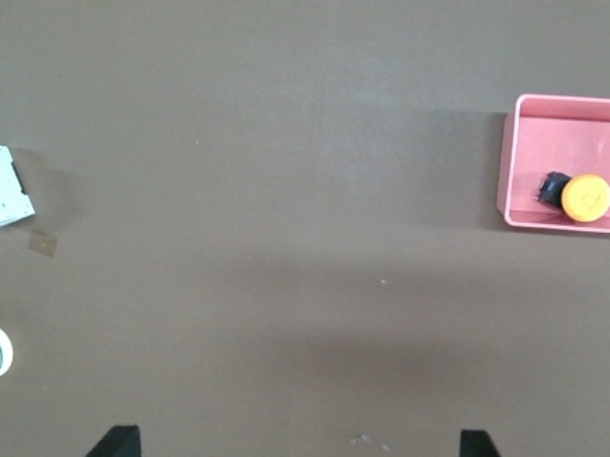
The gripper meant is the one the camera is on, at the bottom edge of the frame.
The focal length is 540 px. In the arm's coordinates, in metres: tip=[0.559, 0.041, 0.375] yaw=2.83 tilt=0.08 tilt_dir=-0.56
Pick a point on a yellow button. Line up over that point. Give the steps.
Yellow button: pixel (585, 194)
Where the gripper would land: (355, 269)
Offset right in the image ≈ 0.191 m
Offset up in the image ≈ 0.073 m
Image right, in the arm's axes = (cos(yaw), sin(yaw)) = (cos(2.83), sin(2.83)) = (-0.952, 0.307)
Image up, in the arm's axes = (-sin(yaw), cos(yaw)) = (-0.307, -0.952)
Move = offset right · image right + offset up · image up = 0.191 · (-0.952, 0.307) + 0.073 · (-0.307, -0.952) = (-0.204, -0.011) m
New position = tip + move = (0.559, 0.041) + (-0.204, -0.011) = (0.355, 0.030) m
Length of the move = √((-0.204)² + (-0.011)²) = 0.204 m
Lined up already (within 0.02 m)? 0.204 ≥ 0.02, so no
